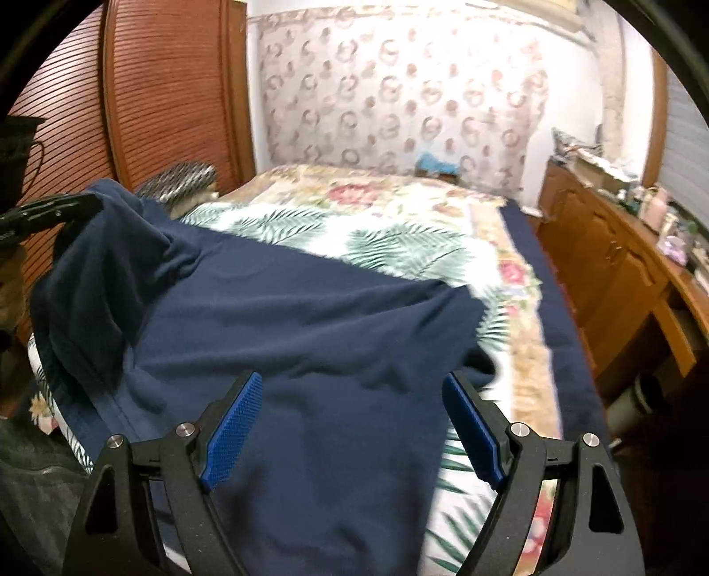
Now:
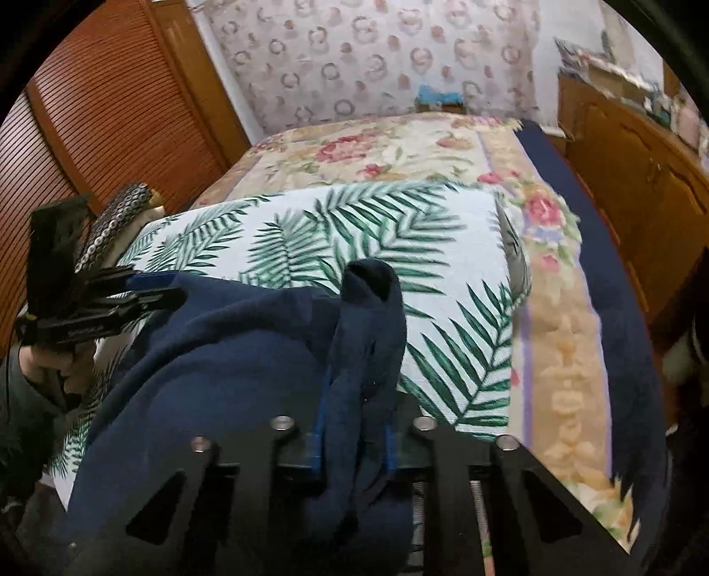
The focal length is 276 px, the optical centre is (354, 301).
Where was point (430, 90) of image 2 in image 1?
[431, 157]
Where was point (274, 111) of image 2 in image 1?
[287, 142]
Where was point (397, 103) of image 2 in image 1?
[398, 163]
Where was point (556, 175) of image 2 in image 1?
[527, 248]
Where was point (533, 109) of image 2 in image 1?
[517, 190]
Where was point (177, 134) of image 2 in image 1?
[210, 135]
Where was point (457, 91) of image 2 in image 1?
[455, 163]
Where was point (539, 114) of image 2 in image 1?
[521, 195]
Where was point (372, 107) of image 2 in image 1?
[376, 162]
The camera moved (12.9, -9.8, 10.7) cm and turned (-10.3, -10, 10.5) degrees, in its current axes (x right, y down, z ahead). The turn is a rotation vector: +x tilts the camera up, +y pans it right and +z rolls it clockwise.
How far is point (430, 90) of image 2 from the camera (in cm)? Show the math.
Match in image 1: (431, 157)
Lens distortion: too large to triangulate
Depth by eye ≈ 133.7 cm
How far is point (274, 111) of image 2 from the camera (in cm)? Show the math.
Match in image 1: (287, 142)
Lens distortion: too large to triangulate
Depth by eye ≈ 167.9 cm
